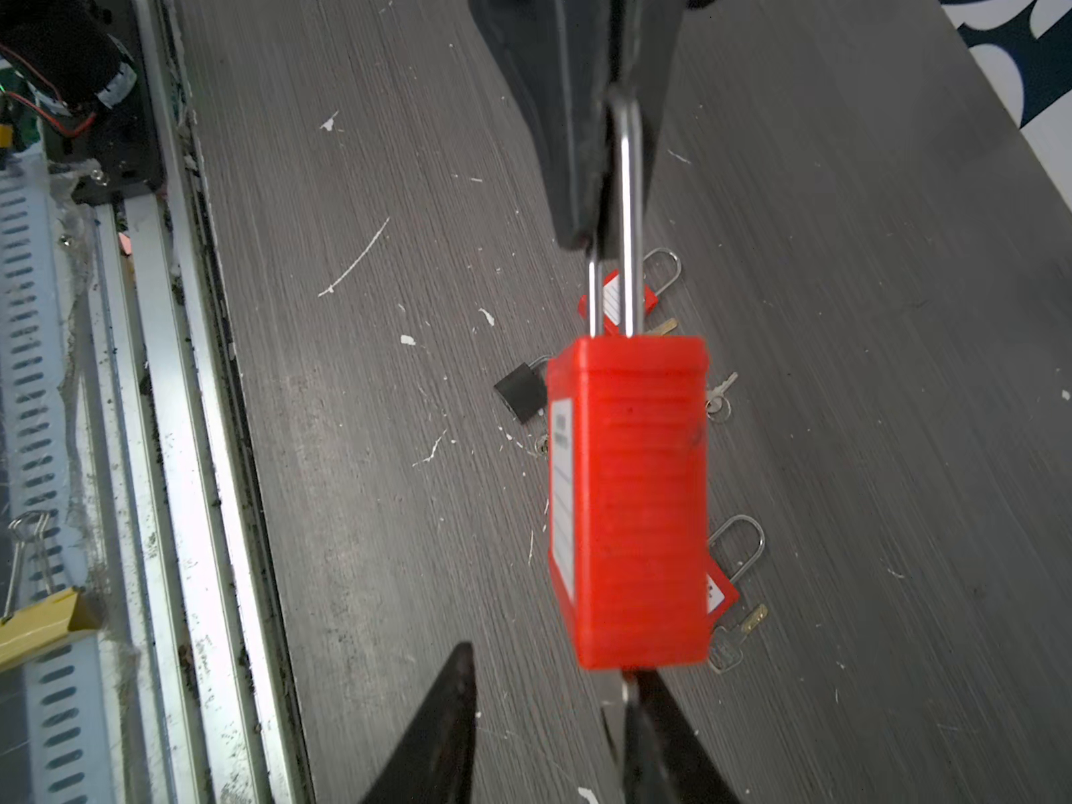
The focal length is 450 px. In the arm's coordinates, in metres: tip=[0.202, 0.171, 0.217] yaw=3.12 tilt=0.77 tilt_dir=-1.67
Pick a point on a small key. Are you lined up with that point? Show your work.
Small key: at (723, 646)
Where the gripper would land if it went straight down: (522, 588)
Error right in the image ≈ 0.133 m
Error up in the image ≈ -0.035 m
Image right, in the arm's axes = (cos(yaw), sin(yaw)) = (cos(3.12), sin(3.12)) = (-1.000, 0.022)
Image up, in the arm's axes = (-sin(yaw), cos(yaw)) = (-0.022, -1.000)
Move = error right × image right + error up × image up = 0.133 × (-1.000, 0.022) + (-0.035) × (-0.022, -1.000) = (-0.132, 0.038) m
New position = tip + move = (0.202, 0.171) + (-0.132, 0.038) = (0.070, 0.209) m
Distance to move = √((-0.132)² + 0.038²) = 0.137 m
Lined up (within 0.02 m)? 0.137 ≥ 0.02, so no
